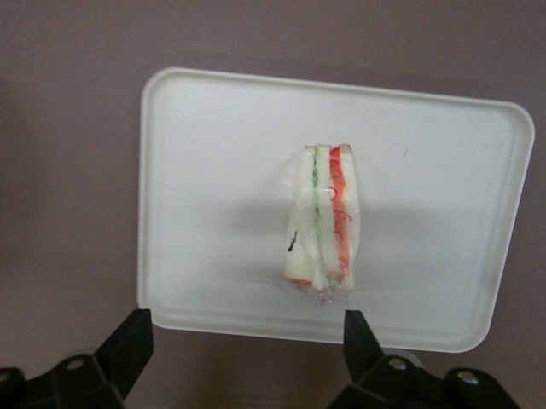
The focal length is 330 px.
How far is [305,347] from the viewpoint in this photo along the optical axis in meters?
0.369

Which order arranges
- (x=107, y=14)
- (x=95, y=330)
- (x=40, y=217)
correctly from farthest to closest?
(x=95, y=330)
(x=40, y=217)
(x=107, y=14)

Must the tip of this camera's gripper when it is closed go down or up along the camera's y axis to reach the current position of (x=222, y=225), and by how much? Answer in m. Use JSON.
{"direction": "up", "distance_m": 0.036}

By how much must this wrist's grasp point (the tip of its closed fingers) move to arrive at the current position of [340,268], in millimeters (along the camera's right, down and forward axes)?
(76, 6, 161)

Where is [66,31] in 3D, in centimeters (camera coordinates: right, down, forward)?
(-19.6, -16.6, 30.9)

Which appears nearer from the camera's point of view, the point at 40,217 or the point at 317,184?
the point at 317,184

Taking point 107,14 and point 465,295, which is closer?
point 107,14

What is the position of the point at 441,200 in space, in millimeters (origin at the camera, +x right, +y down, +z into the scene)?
(169, -9, 336)

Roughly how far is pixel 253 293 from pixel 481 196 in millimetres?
256

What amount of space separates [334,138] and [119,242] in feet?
0.810

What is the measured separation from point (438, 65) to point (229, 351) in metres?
0.366

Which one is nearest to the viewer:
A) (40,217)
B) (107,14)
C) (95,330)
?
(107,14)

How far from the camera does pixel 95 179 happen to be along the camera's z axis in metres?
0.334

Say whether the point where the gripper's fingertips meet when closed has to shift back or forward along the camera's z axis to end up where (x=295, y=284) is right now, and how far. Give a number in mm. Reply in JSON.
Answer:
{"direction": "forward", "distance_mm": 181}

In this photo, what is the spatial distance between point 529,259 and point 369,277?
17.0 cm

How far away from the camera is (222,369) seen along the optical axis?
37.4 cm

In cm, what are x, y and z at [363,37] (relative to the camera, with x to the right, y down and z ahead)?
(8.3, -16.0, 30.8)

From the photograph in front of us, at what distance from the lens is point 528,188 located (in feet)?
1.096

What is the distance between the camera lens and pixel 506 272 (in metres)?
0.350

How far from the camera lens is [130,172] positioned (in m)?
0.333

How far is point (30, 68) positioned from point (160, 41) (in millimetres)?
129

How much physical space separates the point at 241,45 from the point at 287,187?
0.142 meters

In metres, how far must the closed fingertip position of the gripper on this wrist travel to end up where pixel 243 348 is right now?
0.231

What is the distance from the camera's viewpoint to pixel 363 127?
0.322 meters

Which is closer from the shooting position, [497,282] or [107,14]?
[107,14]

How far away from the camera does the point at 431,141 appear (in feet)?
1.064

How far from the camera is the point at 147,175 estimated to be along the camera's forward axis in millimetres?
331
